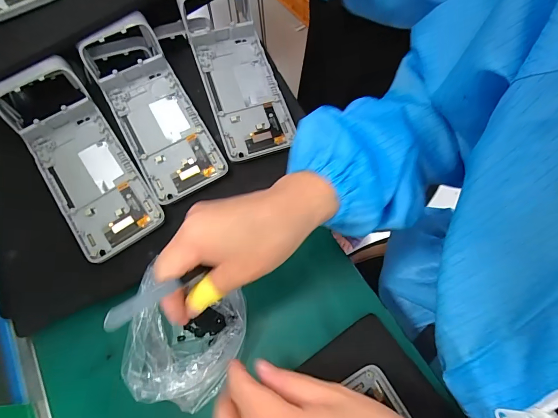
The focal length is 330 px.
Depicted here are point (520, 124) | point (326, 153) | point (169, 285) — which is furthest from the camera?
point (326, 153)

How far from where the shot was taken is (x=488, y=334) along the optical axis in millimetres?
211

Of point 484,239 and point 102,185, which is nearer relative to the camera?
point 484,239

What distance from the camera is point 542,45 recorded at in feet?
0.517

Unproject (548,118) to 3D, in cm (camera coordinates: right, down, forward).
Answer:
(13.2, -4.4, 16.3)

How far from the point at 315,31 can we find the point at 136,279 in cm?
54.2

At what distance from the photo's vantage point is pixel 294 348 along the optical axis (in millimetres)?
306

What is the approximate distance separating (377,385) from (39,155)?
0.395 meters

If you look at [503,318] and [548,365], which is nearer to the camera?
[548,365]

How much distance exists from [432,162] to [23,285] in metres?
0.391

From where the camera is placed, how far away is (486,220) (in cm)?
20.1

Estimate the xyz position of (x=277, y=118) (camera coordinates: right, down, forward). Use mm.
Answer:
(-2, -102, 373)

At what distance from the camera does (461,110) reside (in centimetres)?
23.1

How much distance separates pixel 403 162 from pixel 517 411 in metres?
0.160

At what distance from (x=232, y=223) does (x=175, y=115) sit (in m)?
0.205

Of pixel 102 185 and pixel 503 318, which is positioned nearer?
pixel 503 318

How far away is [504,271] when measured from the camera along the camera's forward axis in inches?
7.97

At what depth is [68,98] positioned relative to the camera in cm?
38.3

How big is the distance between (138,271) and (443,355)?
26.9cm

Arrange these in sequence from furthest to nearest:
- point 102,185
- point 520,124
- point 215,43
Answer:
point 215,43 > point 102,185 > point 520,124

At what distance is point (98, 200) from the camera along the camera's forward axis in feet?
1.097

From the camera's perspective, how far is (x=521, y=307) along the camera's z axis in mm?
193

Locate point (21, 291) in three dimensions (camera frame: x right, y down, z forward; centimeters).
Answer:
(-24.4, 7.7, 31.7)
